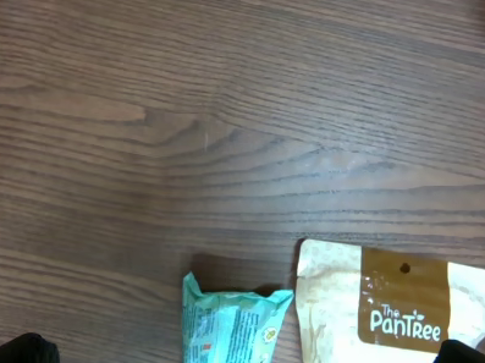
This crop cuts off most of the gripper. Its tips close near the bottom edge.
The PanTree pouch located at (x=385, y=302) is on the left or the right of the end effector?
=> Right.
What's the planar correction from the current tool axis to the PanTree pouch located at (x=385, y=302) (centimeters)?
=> 10.0 centimeters to the right and 10.1 centimeters down.
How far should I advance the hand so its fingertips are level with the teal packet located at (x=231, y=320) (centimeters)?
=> ~13.9 centimeters.
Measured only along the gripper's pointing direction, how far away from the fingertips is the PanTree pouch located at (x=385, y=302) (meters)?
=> ~0.150 meters.
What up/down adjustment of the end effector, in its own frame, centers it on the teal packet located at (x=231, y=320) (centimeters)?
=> 10.8 centimeters down.
